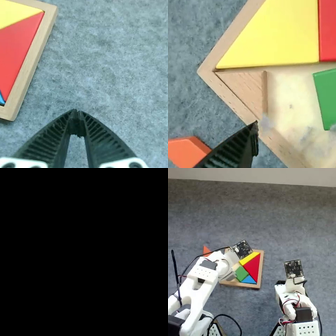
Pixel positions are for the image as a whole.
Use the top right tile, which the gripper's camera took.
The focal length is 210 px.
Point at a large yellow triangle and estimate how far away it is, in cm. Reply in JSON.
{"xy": [279, 31], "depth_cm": 12.9}
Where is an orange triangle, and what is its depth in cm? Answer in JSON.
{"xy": [182, 150], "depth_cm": 15.9}
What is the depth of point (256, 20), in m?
0.132
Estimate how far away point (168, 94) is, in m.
0.169
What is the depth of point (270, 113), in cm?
14.3
